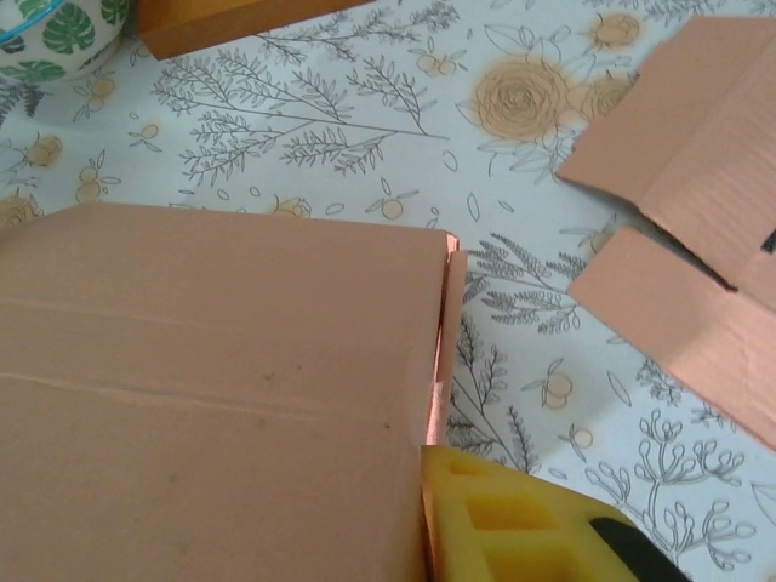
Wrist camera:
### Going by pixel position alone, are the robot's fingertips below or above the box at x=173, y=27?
Below.

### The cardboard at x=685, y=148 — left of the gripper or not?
No.

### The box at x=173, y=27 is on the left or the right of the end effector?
Left.

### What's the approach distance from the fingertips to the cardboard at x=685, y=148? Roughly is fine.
11 cm.

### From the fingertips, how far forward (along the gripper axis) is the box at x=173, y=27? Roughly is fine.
20 cm.

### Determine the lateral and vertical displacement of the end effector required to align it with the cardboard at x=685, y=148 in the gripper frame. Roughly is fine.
11 cm to the right, then 5 cm up.

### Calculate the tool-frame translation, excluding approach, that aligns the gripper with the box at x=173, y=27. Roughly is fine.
11 cm to the left, then 9 cm up.

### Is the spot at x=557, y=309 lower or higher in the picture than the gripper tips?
Higher.

